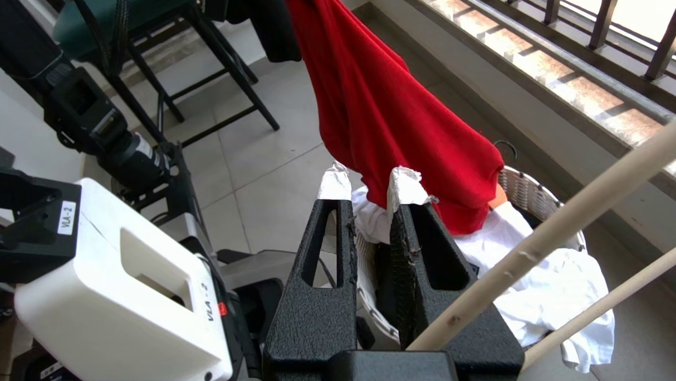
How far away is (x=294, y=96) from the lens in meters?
1.55

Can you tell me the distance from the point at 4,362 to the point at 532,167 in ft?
5.71

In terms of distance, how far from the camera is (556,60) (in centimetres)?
83.3

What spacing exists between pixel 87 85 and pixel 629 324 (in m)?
1.11

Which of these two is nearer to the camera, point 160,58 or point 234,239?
point 234,239

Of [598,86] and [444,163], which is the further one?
[598,86]

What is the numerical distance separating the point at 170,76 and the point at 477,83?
128.4cm

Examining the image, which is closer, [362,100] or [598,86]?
[362,100]

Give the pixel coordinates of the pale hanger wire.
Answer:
(560, 230)

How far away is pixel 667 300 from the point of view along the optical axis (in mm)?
740

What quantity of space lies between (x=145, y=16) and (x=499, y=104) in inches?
40.90

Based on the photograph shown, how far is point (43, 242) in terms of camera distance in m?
0.29

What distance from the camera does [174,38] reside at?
1531 millimetres

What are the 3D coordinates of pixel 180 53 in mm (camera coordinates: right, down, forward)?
(-658, -569, 1502)

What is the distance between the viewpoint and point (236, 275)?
0.82 metres

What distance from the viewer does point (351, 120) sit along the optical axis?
430mm

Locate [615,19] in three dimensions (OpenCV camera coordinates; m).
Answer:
(0.560, -0.345, 0.717)

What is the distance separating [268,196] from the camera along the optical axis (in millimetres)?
1275
